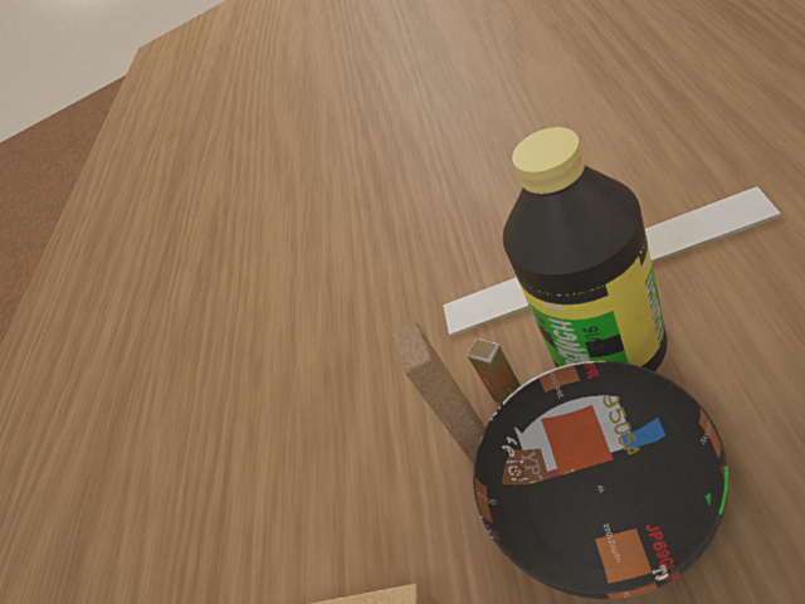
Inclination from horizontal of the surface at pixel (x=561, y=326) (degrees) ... 90
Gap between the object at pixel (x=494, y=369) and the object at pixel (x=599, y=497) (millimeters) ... 15
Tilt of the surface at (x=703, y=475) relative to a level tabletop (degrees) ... 44
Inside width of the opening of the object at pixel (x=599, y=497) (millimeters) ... 118
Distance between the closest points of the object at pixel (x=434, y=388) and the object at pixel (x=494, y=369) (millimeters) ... 16
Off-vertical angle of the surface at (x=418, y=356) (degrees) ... 89
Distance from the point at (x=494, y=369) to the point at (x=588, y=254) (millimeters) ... 96
